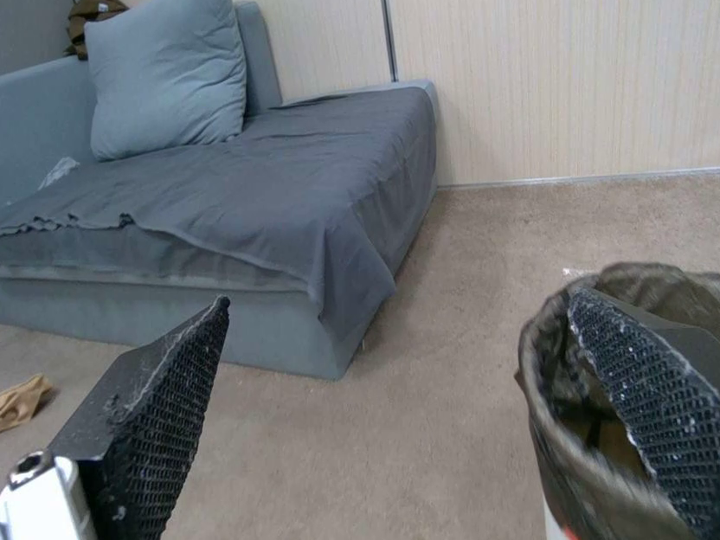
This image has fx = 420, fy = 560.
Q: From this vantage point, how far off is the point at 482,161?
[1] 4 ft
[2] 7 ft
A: 1
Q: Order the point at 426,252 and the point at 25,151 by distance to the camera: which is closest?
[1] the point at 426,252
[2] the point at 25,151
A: 1
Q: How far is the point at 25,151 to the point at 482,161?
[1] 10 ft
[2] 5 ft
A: 2
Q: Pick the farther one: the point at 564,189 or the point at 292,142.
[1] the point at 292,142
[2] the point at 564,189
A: 2
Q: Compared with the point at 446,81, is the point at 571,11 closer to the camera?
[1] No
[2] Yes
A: 2
